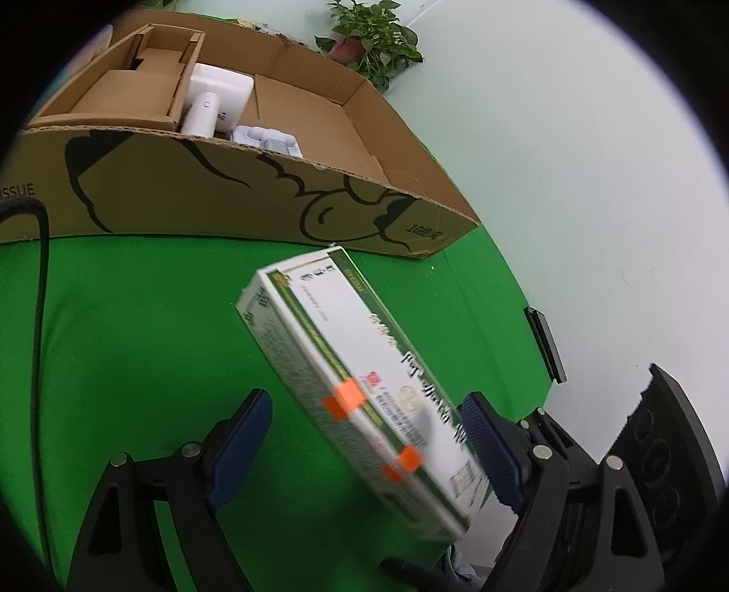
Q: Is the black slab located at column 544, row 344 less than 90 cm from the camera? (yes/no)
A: yes
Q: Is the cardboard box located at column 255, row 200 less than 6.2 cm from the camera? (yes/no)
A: no
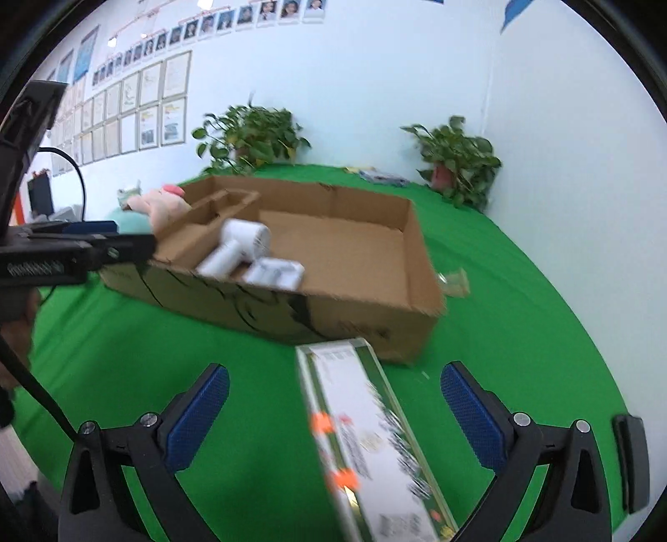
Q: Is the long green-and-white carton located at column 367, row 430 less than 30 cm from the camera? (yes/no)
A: yes
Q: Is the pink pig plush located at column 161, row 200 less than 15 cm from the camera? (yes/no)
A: no
